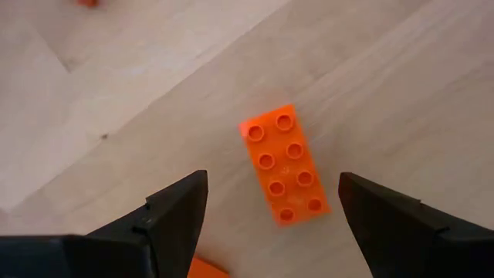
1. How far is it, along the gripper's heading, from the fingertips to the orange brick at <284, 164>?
Around 2.8 centimetres to go.
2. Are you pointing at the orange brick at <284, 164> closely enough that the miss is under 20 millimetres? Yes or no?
Yes
